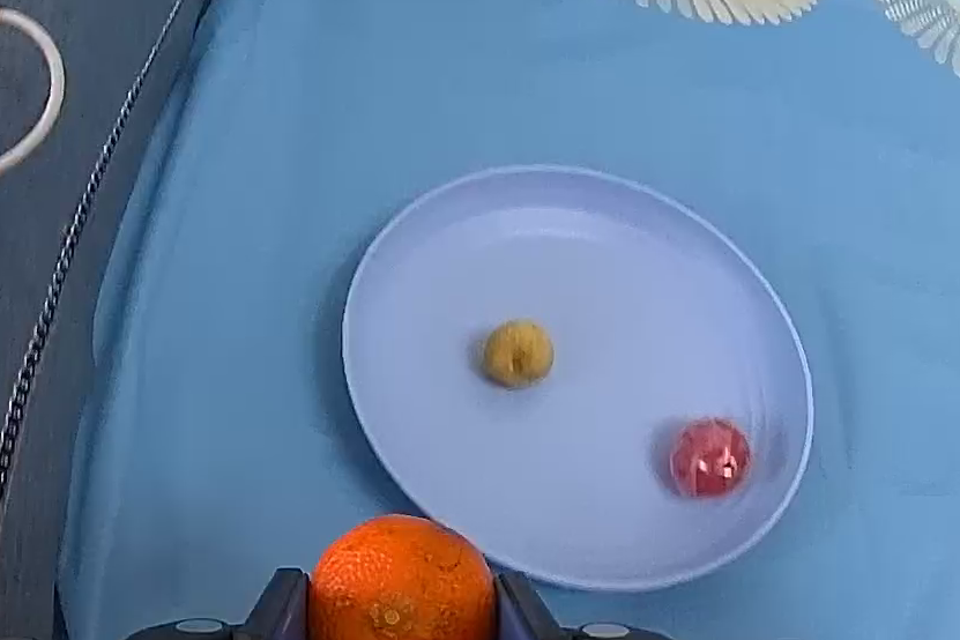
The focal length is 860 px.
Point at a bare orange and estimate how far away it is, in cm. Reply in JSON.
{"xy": [401, 598], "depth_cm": 13.0}
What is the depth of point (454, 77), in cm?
45.6
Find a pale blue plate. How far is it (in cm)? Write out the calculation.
Location: (663, 322)
Opposite edges: (378, 237), (779, 516)
Apparent size = sqrt((779 - 378)^2 + (516 - 237)^2) = 489 px
Physical size ≈ 20.0 cm
Distance = focal length * physical size / apparent size = 860 * 20.0 / 489 = 35.2 cm
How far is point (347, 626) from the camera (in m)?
0.131
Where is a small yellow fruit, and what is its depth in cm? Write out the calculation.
Location: (516, 354)
Opposite edges: (482, 353), (553, 353)
Apparent size = 553 - 482 = 71 px
Physical size ≈ 2.9 cm
Distance = focal length * physical size / apparent size = 860 * 2.9 / 71 = 35.1 cm
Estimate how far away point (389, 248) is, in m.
0.358
